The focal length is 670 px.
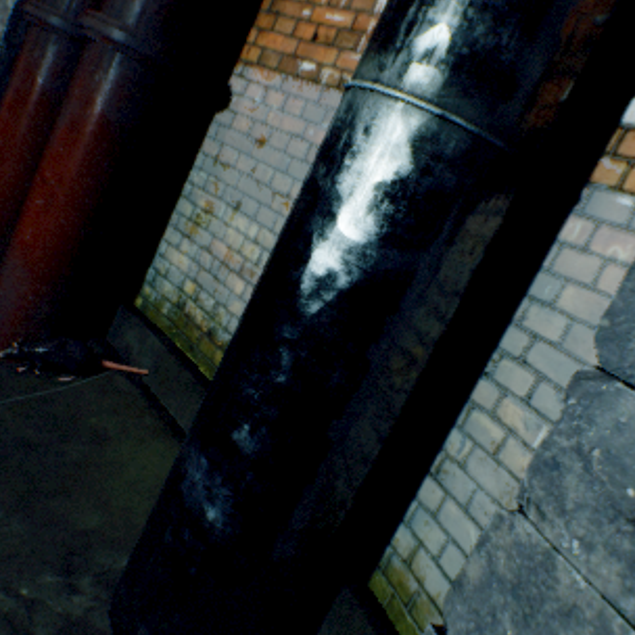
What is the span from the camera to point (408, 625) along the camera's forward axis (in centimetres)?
200

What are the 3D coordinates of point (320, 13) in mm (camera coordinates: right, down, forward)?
(15, -1512, 3379)

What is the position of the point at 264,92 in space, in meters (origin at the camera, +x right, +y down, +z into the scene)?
(-0.28, -1.18, 3.57)

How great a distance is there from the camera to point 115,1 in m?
3.29

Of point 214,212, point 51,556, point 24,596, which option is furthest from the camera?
point 214,212

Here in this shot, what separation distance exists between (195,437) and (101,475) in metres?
1.04

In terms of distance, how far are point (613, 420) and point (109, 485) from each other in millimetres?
2144

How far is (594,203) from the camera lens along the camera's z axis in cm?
192

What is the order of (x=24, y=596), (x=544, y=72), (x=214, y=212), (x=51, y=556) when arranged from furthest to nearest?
(x=214, y=212) > (x=51, y=556) > (x=24, y=596) > (x=544, y=72)

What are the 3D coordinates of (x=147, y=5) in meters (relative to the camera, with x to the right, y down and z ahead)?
(-0.82, -1.50, 3.26)

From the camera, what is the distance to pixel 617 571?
1277 millimetres

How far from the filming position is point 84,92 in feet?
11.0

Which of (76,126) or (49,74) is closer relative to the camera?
(76,126)

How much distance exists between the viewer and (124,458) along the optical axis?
301 centimetres

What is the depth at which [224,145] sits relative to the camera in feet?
12.2

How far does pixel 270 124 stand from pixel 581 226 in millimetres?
1989

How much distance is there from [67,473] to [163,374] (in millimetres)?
767

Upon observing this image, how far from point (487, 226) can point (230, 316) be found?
1795mm

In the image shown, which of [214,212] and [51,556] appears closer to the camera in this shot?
[51,556]

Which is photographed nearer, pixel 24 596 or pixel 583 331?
pixel 583 331

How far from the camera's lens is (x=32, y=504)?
267 cm

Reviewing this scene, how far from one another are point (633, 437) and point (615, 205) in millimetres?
774

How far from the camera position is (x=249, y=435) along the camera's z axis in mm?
1919
